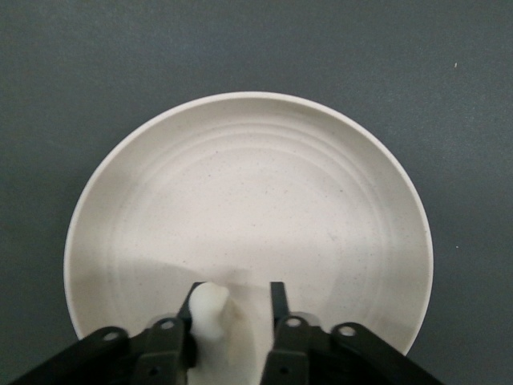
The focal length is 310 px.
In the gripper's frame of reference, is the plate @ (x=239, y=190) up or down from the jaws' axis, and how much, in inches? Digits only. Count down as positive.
-2.5

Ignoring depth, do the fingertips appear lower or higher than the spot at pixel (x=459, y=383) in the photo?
Higher.

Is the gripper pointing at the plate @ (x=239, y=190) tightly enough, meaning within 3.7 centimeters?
No.

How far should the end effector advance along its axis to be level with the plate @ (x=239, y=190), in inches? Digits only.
0.8

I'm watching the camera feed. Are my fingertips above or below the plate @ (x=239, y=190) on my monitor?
Below.

